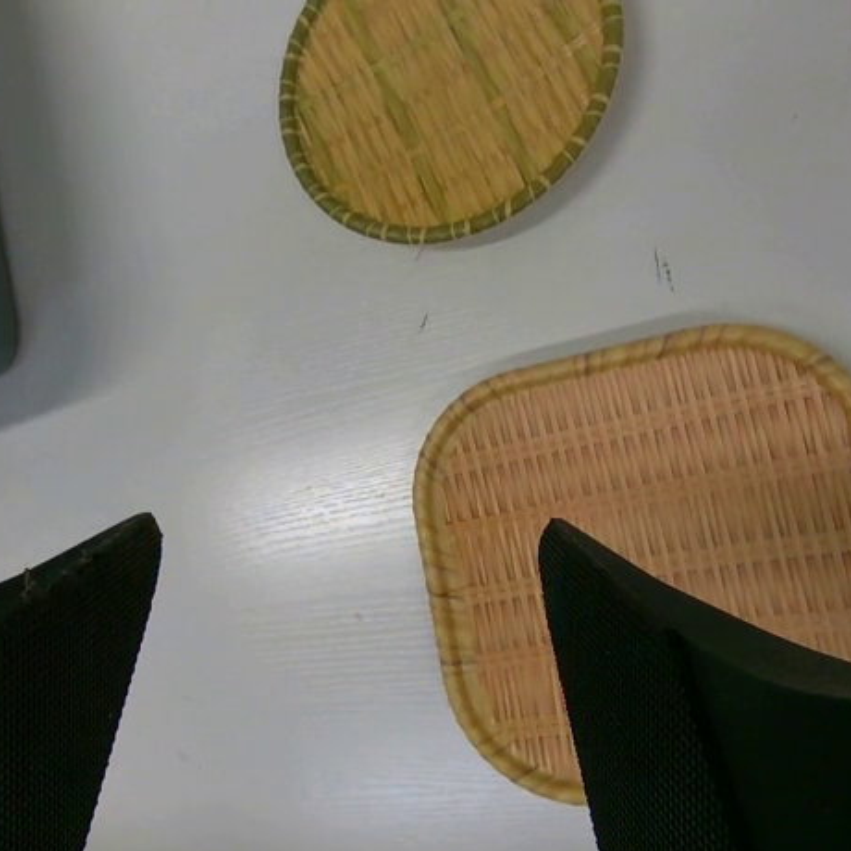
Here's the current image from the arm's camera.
Does the square plate at (674,537) come after or before the image centre in a right-to-left scan?
Answer:
before
If the square plate at (674,537) were slid sideways to the nearer side edge of the photo, which edge would it reach, right or left?
Answer:
right
